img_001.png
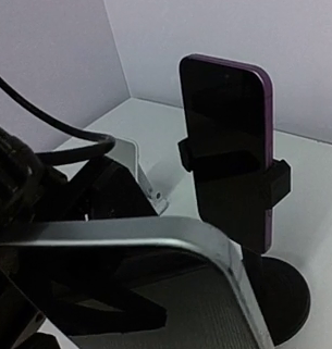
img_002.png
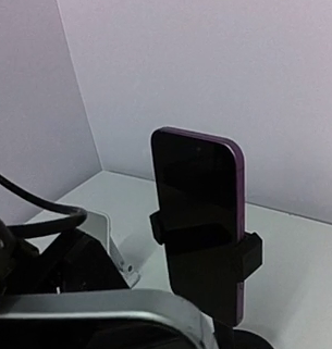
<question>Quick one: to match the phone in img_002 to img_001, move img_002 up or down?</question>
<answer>up</answer>
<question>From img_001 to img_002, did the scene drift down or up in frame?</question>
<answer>down</answer>
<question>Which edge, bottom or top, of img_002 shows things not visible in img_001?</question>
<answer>top</answer>
